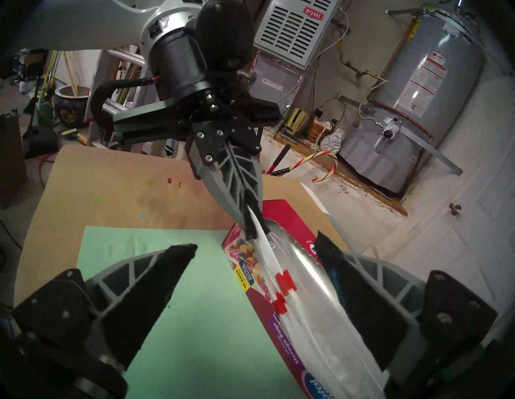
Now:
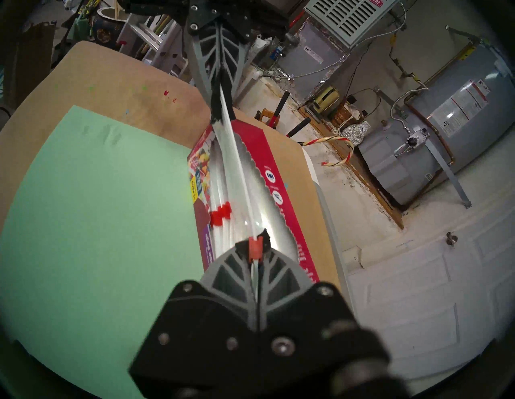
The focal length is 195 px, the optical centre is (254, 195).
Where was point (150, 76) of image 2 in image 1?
[146, 166]
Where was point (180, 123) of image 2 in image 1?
[194, 207]
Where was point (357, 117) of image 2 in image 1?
[329, 128]
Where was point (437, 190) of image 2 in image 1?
[426, 168]
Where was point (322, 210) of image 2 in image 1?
[343, 239]
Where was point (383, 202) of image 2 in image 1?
[380, 197]
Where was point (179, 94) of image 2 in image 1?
[181, 176]
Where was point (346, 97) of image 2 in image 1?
[313, 112]
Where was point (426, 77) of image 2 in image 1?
[380, 69]
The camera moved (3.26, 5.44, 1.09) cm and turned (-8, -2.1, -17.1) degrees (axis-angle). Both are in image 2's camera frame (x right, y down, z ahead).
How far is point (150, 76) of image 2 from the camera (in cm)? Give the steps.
Match in image 1: (146, 166)
Lens distortion: too large to triangulate
Estimated depth ≈ 27.2 cm
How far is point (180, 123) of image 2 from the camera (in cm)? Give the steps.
Match in image 1: (194, 207)
Lens distortion: small
Without the rotation = (194, 207) rotated by (8, 2.1, 17.1) degrees = (204, 163)
Disparity in y = 163 - 123 = 40 px
Pixels from centre = 163 - 195 = -32 px
Depth = (focal length * move down - pixels from centre * move ahead) / disparity = (195 * 5.44 - (-32) * 1.09) / 40 = (1060.8 - (-34.88)) / 40 = 1095.68 / 40 = 27.4 cm
